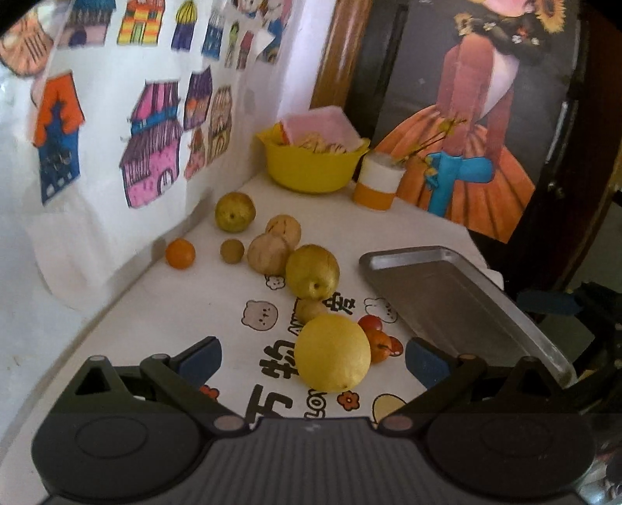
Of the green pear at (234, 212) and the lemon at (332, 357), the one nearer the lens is the lemon.
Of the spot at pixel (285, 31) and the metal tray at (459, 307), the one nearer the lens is the metal tray at (459, 307).
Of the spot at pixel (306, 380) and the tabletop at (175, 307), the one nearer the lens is the spot at pixel (306, 380).
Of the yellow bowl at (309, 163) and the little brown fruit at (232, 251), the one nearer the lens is the little brown fruit.
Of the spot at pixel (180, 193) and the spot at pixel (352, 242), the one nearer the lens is the spot at pixel (180, 193).
